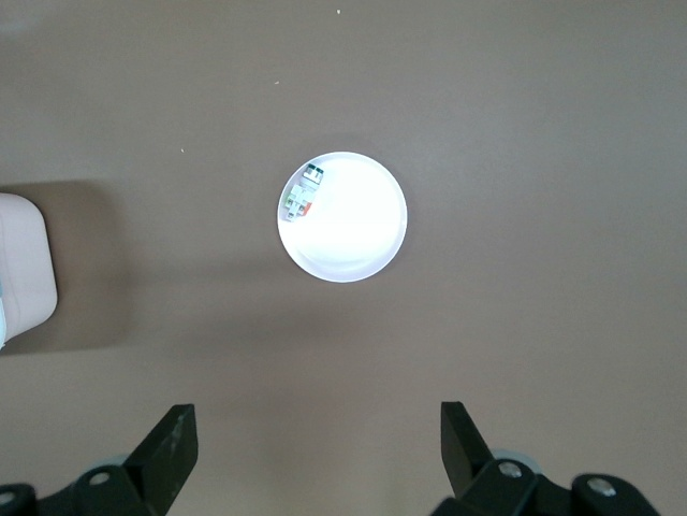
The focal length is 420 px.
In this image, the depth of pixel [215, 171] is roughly 603mm.
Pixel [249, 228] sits 613mm from the camera.
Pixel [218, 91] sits 588mm from the camera.
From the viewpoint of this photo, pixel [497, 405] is 639mm away.
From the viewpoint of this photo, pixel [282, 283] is 622mm away.
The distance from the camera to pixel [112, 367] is 646mm.
